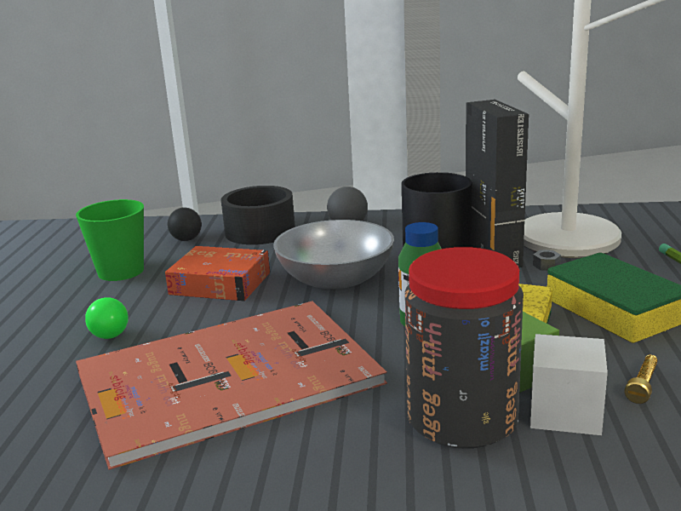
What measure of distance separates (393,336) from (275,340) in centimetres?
11.1

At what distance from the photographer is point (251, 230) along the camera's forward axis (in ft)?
3.134

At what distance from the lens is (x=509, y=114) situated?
0.790 m

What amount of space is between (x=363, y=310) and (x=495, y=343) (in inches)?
10.44

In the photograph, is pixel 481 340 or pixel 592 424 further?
pixel 592 424

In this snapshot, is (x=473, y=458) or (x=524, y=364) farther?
(x=524, y=364)

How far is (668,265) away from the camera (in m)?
0.840

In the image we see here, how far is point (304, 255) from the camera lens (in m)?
0.880

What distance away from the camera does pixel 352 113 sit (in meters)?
2.173

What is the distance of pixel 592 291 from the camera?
0.719 m

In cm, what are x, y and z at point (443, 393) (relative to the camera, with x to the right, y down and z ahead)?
(7.3, 9.7, 54.5)

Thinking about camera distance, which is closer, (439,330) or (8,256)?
(439,330)

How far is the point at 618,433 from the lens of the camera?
573 millimetres

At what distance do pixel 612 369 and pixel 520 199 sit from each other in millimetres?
233

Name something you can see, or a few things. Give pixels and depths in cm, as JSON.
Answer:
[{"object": "cup", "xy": [114, 238], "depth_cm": 85.5}, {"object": "ball", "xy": [347, 204], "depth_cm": 96.8}]

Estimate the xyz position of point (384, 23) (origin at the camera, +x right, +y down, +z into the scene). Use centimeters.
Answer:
(11.7, -62.1, 207.3)

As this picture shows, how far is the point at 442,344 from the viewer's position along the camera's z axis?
1.741ft

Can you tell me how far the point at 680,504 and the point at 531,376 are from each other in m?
0.157
